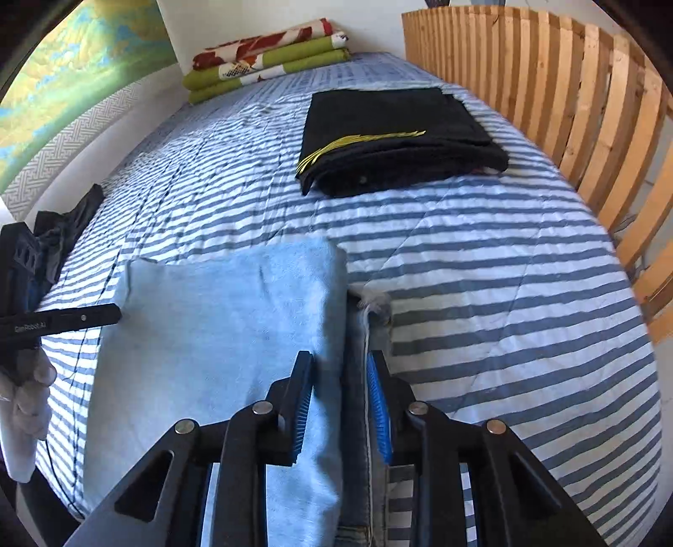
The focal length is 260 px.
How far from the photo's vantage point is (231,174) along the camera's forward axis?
333 mm

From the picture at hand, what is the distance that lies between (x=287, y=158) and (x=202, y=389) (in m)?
0.307

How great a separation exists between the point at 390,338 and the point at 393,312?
0.84 inches

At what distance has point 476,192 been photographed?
0.234 m

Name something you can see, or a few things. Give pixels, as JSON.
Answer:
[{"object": "wooden slatted rail", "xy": [589, 105]}]

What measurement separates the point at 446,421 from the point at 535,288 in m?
0.169

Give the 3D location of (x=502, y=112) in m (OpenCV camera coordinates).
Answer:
(0.344, -0.378, 0.363)

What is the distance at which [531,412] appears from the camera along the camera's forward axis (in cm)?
12.6

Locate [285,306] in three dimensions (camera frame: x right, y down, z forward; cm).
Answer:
(-3.0, 0.8, 15.0)

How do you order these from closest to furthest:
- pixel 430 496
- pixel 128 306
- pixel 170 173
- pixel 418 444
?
1. pixel 430 496
2. pixel 418 444
3. pixel 128 306
4. pixel 170 173

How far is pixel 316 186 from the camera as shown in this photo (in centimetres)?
25.1

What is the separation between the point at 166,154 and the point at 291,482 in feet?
2.454

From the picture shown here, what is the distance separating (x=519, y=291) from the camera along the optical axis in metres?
0.172

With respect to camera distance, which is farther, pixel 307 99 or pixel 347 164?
pixel 307 99

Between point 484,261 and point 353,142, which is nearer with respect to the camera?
point 484,261

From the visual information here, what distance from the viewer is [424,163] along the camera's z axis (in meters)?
0.230

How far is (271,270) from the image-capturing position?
161 mm

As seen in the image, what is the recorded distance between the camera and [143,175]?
47.6 cm
